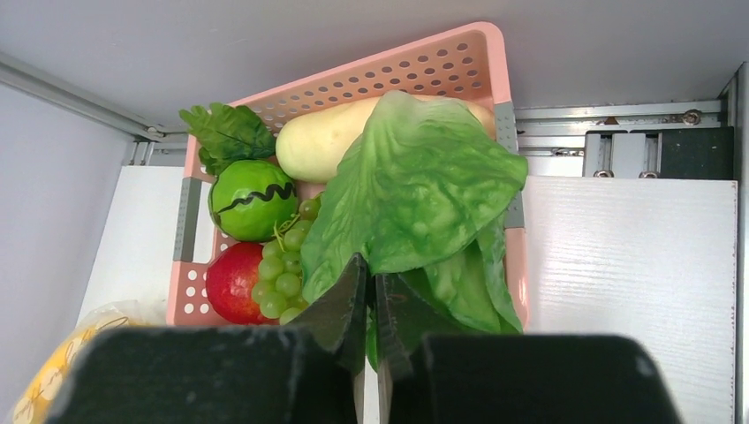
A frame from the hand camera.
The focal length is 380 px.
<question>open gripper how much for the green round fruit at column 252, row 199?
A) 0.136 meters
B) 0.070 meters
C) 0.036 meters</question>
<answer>B</answer>
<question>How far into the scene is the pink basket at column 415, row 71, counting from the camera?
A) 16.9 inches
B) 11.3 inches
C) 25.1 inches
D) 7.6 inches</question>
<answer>B</answer>
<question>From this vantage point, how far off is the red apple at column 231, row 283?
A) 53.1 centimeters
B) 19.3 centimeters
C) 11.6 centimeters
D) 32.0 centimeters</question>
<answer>D</answer>
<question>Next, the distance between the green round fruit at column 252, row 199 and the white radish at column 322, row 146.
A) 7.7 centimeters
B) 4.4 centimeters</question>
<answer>A</answer>
